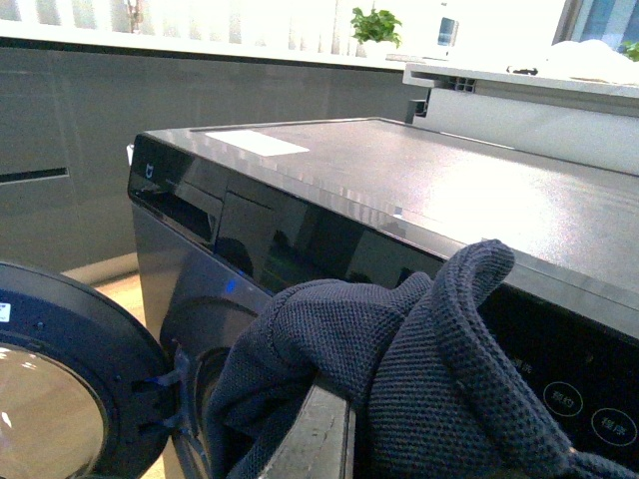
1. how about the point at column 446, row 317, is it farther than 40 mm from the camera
yep
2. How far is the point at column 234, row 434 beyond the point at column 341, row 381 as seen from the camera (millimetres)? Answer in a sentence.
Along the optical axis, the point at column 234, row 434 is offset behind the point at column 341, row 381 by 37 mm.
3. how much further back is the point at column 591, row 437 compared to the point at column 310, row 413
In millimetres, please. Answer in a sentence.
Behind the point at column 310, row 413, at a greater camera distance, sits the point at column 591, row 437, by 125 mm.
